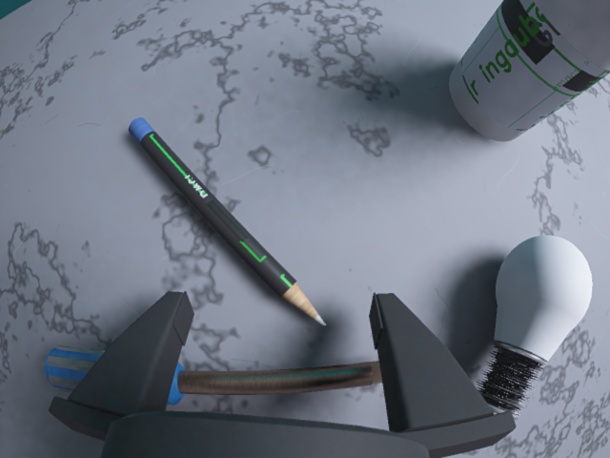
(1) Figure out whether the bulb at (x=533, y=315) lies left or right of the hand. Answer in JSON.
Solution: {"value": "right"}
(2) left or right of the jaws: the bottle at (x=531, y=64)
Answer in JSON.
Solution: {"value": "right"}
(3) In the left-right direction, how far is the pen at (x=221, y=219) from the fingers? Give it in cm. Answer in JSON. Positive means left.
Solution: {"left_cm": 2.3}
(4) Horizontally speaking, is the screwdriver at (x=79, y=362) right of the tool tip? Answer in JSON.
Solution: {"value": false}
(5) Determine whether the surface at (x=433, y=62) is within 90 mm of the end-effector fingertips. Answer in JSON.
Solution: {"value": false}
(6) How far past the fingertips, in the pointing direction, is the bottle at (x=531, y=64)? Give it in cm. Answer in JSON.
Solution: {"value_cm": 3.3}
